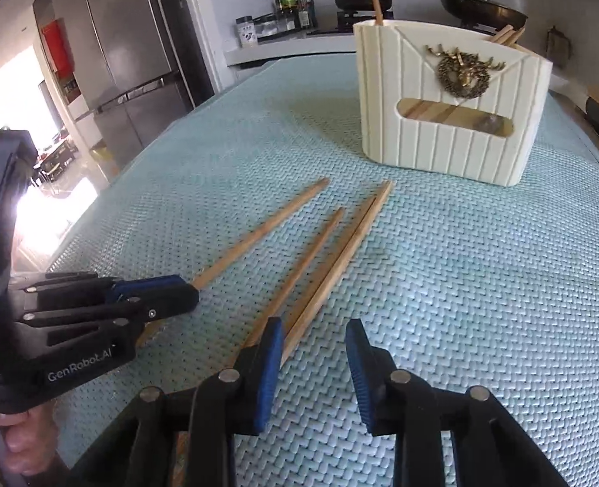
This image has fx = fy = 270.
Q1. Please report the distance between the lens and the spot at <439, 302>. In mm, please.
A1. I'd say 135 mm.

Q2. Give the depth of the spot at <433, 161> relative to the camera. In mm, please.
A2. 200 mm.

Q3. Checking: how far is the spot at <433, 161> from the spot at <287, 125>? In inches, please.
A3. Looks like 7.5 in.

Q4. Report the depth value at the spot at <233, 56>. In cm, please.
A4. The depth is 68.9 cm.

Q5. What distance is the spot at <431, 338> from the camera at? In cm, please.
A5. The depth is 12.4 cm.

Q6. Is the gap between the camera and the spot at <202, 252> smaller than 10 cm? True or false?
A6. false

